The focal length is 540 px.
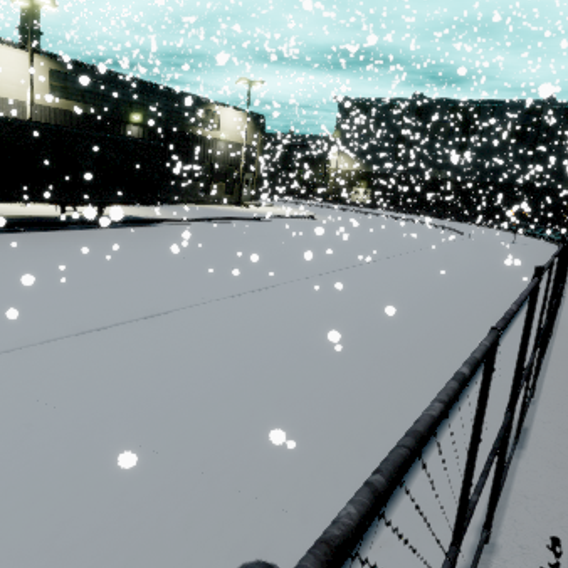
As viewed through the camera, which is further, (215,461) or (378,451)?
(378,451)

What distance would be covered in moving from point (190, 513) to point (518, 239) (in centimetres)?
4016

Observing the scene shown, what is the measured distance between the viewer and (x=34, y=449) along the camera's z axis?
468 centimetres

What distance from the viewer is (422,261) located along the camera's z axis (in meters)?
20.7

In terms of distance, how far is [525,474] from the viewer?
5592 mm

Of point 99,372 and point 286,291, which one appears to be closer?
point 99,372

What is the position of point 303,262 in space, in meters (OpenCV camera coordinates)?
(0.65, -0.74, 18.87)

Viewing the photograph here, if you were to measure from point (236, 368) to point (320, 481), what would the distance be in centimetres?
275

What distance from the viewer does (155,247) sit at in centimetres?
1867

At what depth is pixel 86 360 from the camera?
6.91 meters

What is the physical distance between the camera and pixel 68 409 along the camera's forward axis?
18.1ft

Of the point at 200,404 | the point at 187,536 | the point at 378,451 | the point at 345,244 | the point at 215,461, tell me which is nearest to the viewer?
the point at 187,536

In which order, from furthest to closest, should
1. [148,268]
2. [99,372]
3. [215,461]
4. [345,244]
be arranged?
[345,244], [148,268], [99,372], [215,461]

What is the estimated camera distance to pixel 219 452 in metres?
5.03

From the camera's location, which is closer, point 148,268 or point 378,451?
point 378,451

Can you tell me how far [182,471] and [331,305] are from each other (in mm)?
7377

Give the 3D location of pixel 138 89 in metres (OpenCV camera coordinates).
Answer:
(-9.51, -12.64, 34.51)

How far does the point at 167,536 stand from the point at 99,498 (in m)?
0.69

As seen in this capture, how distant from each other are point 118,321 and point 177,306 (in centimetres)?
152

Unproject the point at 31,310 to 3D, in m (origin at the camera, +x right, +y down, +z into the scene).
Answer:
(-4.69, 0.48, 9.75)

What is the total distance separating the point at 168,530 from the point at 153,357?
3.65m

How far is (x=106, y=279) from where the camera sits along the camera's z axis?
12907 millimetres

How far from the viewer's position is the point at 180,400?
6.05 m
